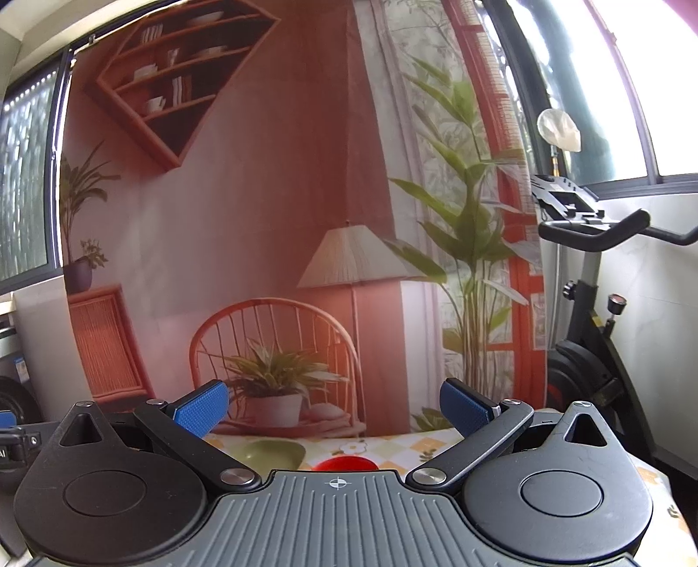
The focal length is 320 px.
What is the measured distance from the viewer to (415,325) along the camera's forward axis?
0.76 m

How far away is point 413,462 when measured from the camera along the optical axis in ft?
1.84

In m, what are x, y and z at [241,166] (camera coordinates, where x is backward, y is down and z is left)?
(-0.669, -0.310, 0.210)

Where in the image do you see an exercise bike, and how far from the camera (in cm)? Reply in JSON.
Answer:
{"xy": [589, 331], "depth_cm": 68.4}

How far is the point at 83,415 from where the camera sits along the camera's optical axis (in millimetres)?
67

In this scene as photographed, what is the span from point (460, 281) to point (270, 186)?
493 millimetres

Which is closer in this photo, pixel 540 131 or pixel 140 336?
pixel 140 336

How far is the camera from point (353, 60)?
0.64m

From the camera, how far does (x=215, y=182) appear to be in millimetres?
671

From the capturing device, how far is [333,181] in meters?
0.69

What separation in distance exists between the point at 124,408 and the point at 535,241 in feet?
3.97

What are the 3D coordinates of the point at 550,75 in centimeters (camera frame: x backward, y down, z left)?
(-99.5, -108.7, -102.8)

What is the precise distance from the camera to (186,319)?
2.370 ft

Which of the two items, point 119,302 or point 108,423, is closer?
point 108,423

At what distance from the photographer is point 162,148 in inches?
25.35

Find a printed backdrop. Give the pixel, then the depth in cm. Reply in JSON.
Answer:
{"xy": [278, 183], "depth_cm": 68.1}

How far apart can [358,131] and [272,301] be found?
0.44 meters

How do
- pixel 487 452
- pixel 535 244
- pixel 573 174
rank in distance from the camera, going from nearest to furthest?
pixel 487 452, pixel 535 244, pixel 573 174

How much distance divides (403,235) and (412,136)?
242 millimetres
